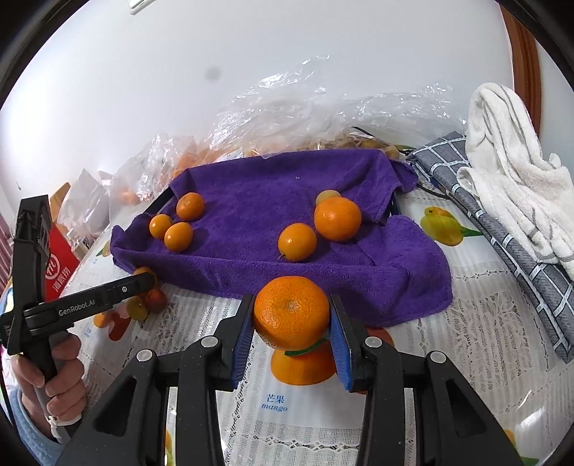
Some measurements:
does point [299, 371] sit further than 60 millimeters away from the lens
Yes
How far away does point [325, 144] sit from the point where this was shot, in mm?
Around 294 millimeters
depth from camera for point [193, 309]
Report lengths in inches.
Around 7.1 inches
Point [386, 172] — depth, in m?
Around 0.220 meters
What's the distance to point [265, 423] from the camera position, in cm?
Around 10.4 centimeters
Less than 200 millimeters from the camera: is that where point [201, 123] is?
No
